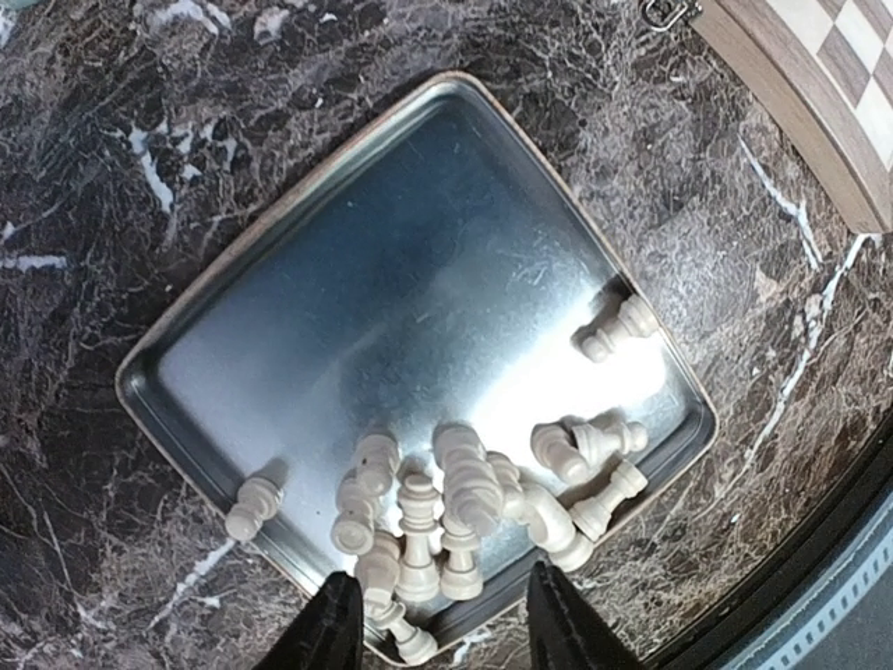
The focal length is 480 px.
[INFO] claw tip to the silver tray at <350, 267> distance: 107 mm.
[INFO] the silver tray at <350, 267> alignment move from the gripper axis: Left by 31 mm, up by 44 mm.
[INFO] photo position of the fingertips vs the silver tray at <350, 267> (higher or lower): Lower.
